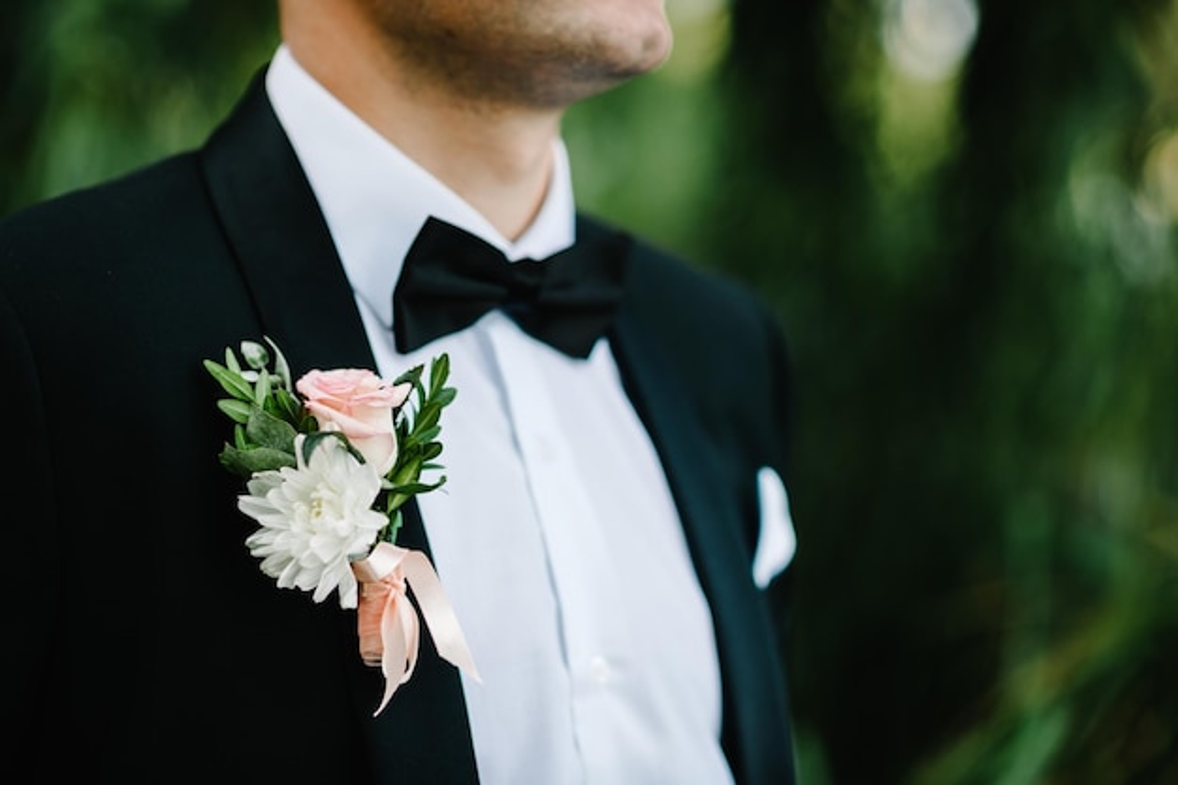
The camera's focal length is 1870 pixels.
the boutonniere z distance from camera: 70.6 cm
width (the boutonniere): 8.1 cm
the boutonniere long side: 13.9 cm
